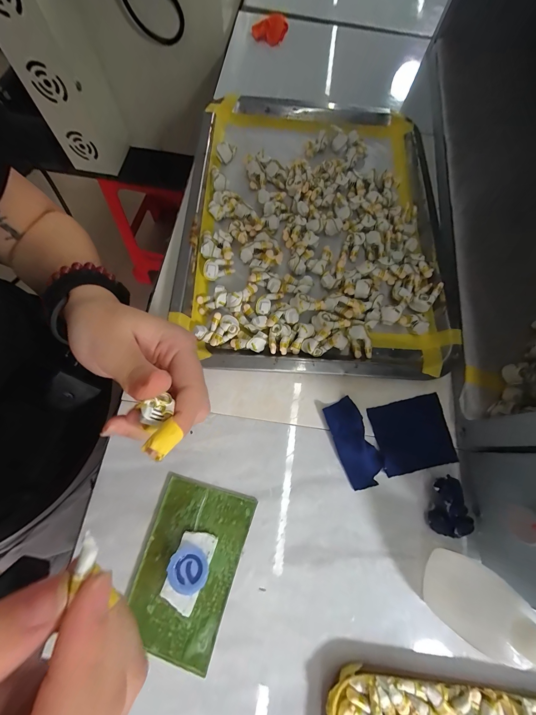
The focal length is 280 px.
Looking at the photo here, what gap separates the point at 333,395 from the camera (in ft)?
0.804

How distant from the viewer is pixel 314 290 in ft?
0.878

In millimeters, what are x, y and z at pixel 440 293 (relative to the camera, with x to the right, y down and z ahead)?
(164, -61, 263)

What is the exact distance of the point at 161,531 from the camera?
0.660 ft

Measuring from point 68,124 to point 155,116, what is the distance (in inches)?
8.19

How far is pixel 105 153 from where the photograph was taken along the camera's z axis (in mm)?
499

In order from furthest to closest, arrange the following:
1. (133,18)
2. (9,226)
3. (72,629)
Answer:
(133,18) → (9,226) → (72,629)

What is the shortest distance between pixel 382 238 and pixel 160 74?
0.566 m

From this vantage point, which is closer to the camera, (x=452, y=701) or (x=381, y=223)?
(x=452, y=701)

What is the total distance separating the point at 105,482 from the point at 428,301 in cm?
31.7

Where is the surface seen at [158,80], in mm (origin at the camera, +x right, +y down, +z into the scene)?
(-208, -528, 526)

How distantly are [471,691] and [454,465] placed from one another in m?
0.135

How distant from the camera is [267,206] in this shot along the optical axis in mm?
285

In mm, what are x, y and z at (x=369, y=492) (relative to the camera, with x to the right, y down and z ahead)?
(81, 108, 221)

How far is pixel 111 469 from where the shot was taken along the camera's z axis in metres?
0.218

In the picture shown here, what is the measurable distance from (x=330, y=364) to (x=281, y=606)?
179 millimetres

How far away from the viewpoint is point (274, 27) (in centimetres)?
38.2

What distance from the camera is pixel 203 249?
269 mm

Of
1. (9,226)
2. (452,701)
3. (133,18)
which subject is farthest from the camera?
(133,18)

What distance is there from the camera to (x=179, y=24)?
0.376 meters

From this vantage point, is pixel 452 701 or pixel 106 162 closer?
pixel 452 701

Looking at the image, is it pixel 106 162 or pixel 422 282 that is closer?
pixel 422 282

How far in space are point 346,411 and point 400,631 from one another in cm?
15.3
